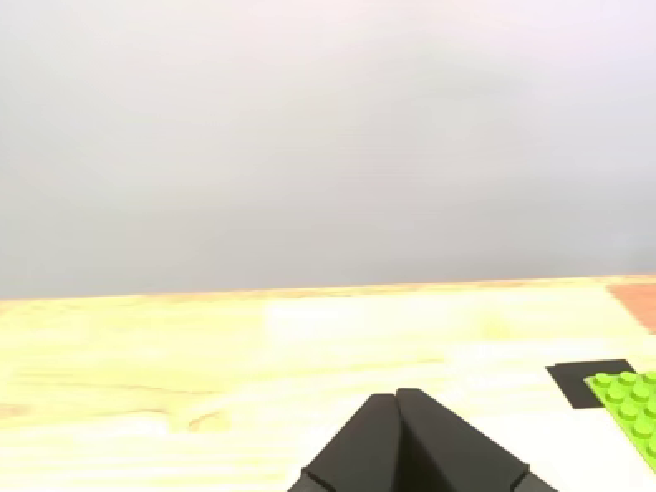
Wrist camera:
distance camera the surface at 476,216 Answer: ~107.2 centimeters.
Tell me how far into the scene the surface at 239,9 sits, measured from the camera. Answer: ~91.9 centimeters.
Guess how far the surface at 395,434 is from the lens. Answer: ~8.4 centimeters.
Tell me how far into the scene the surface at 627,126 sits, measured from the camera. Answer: ~103.7 centimeters.
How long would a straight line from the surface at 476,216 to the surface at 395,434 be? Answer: ~101.8 centimeters.
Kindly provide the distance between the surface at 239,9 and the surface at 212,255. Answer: ~37.0 centimeters.
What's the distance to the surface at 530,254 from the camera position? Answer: ~110.9 centimeters.
